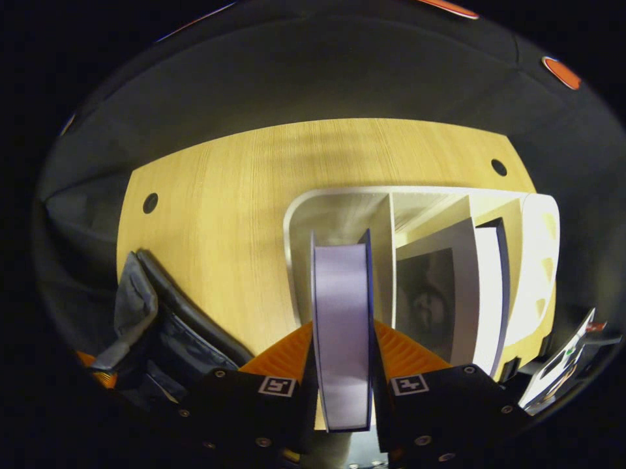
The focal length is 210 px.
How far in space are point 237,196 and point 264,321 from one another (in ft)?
0.85

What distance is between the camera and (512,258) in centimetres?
15.9

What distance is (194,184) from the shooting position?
0.39m

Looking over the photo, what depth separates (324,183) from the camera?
0.36 meters

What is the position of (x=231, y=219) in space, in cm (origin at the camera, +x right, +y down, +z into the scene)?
(-15.0, -3.2, 36.6)

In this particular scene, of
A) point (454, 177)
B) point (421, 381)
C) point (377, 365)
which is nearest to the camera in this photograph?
point (421, 381)

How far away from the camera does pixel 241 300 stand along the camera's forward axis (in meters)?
0.33

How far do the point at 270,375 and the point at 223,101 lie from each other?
41.8cm

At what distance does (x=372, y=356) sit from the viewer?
106 mm

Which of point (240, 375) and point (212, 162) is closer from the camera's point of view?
point (240, 375)

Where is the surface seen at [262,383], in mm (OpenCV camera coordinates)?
(-24, 71, 66)

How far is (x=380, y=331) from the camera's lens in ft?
0.38

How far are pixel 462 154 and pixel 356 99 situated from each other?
0.28 metres

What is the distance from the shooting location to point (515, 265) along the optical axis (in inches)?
6.03

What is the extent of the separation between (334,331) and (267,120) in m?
0.44

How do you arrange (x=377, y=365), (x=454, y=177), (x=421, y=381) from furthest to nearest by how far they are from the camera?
(x=454, y=177), (x=377, y=365), (x=421, y=381)

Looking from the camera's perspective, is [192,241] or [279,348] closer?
[279,348]

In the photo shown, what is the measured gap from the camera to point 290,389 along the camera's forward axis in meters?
0.06

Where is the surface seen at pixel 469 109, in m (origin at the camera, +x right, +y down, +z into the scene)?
(0.303, -0.299, 0.259)

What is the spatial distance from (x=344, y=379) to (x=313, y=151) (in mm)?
403

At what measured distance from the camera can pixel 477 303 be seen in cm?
9.0

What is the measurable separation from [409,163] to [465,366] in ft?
1.32

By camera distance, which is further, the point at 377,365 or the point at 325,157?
the point at 325,157
